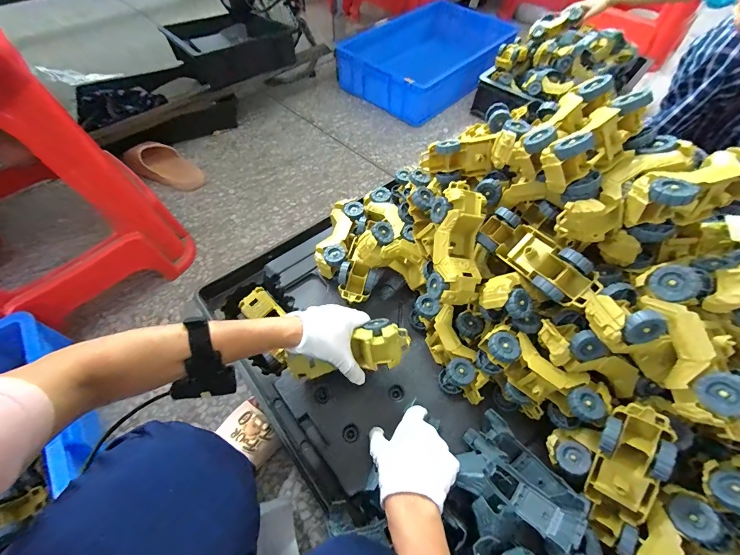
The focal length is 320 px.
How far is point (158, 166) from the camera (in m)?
0.966
